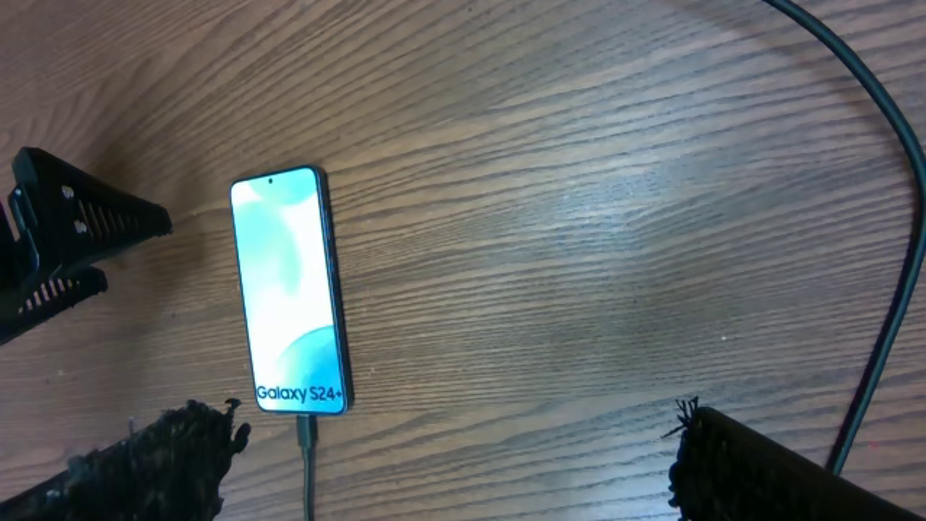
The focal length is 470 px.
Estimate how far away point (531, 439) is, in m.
0.259
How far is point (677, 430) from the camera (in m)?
0.233
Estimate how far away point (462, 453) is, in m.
0.274
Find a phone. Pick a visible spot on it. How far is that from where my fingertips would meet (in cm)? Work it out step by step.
Where the fingertips would meet: at (457, 430), depth: about 9.5 cm
Phone: at (281, 209), depth: about 29.8 cm
Forward = object depth - fingertip depth = 29.8 - 9.5 = 20.3 cm
Right of the fingertips: about -11.3 cm
Down from the fingertips: about -6.6 cm
Distance = sqrt(forward^2 + right^2 + down^2) = sqrt(20.3^2 + (-11.3)^2 + (-6.6)^2) = 24.2 cm
